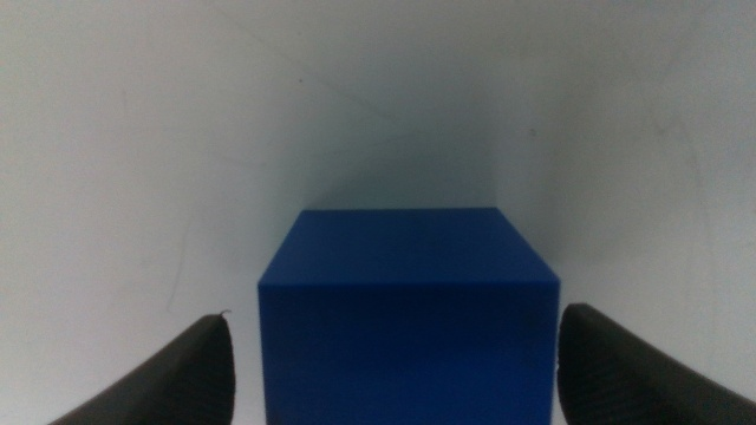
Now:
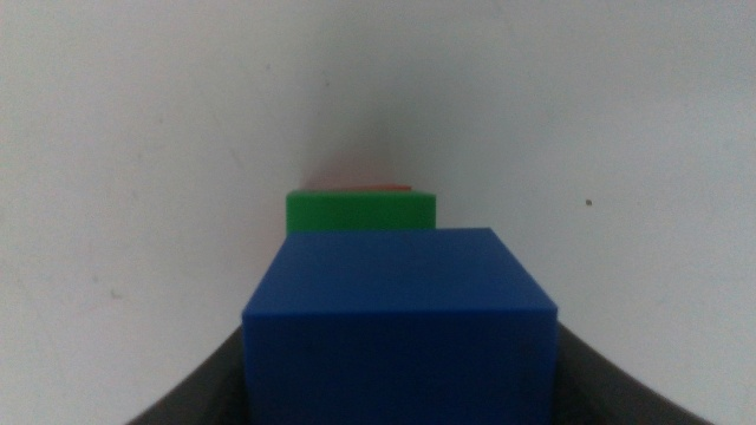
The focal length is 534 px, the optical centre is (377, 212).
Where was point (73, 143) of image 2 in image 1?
out of view
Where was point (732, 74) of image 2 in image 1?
out of view
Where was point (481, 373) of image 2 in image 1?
moved
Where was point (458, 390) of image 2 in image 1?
moved
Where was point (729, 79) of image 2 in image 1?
out of view
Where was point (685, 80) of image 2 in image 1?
out of view
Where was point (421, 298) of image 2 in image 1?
on the gripper
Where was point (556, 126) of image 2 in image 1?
out of view
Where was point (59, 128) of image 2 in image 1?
out of view
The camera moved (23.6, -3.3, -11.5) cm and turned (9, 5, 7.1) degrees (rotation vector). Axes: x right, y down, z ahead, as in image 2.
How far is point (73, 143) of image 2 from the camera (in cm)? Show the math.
Same point in image 1: out of view, so can't triangulate
Depth by eye ≈ 25.8 cm
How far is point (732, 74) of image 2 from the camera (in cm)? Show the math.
Same point in image 1: out of view, so can't triangulate
Depth by eye ≈ 29.5 cm
